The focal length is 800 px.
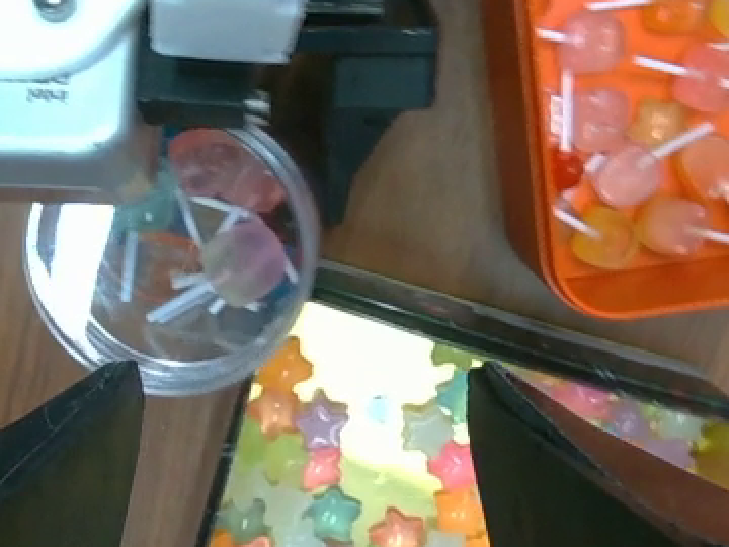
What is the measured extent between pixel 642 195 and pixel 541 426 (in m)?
0.194

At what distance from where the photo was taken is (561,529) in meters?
0.097

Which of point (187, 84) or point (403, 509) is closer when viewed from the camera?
point (187, 84)

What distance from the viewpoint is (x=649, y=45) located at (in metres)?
0.277

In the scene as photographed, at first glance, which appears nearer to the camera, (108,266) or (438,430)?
(108,266)

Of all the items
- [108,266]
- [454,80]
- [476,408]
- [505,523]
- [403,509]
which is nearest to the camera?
[505,523]

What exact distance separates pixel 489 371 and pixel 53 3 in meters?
0.090

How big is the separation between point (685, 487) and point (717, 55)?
0.733 feet

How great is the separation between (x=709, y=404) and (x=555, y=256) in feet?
0.238

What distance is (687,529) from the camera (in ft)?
0.253

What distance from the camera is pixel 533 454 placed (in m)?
0.108

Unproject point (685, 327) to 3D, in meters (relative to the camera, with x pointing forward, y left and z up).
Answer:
(0.304, -0.119, -0.020)

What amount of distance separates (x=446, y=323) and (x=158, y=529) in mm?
153

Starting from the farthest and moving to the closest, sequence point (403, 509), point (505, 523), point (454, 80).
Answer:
point (403, 509)
point (454, 80)
point (505, 523)

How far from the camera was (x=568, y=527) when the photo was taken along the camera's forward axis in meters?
0.095

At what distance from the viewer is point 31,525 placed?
0.090 m

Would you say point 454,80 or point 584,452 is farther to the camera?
point 454,80

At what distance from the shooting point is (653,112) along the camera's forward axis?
0.923ft

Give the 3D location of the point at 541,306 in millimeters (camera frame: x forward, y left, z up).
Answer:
(301, -65, -12)

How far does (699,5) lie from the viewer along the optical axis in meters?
0.272

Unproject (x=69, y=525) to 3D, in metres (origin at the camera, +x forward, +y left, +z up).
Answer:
(0.104, 0.040, -0.034)

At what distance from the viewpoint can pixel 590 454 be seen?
0.100m

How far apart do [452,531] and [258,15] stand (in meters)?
0.255
